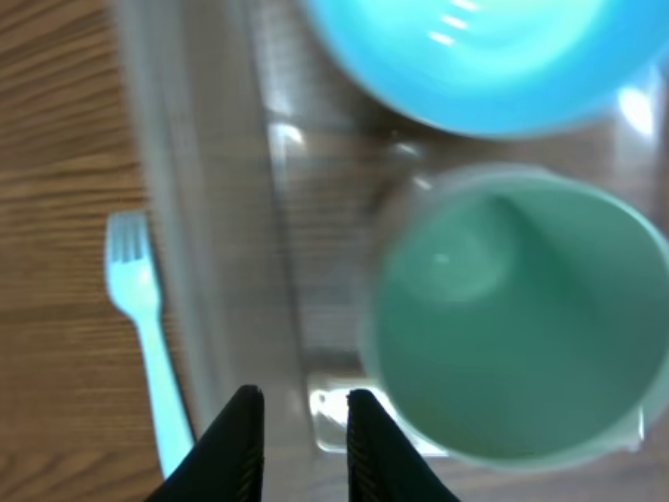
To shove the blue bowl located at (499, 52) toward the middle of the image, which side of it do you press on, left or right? Right
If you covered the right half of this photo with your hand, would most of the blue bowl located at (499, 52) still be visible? No
